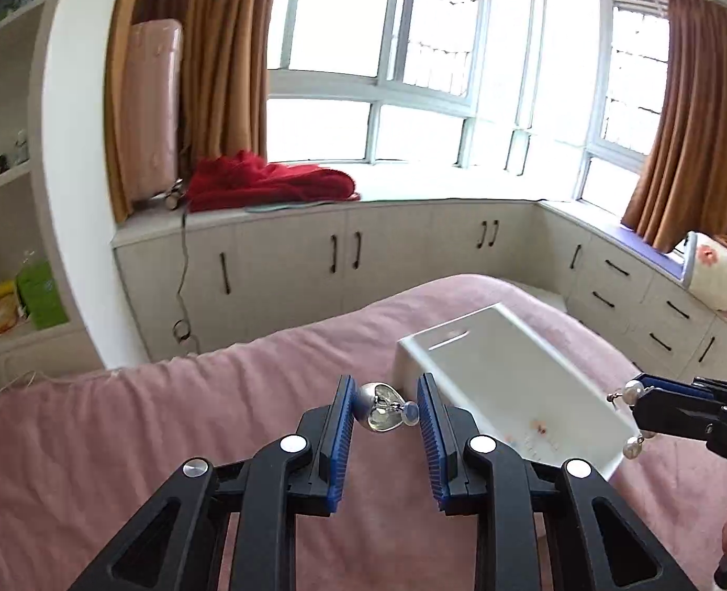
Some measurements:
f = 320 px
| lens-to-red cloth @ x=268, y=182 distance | 89.4 centimetres |
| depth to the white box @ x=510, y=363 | 43.7 centimetres |
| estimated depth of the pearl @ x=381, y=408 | 10.8 centimetres |
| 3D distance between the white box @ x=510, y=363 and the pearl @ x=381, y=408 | 39.5 centimetres |
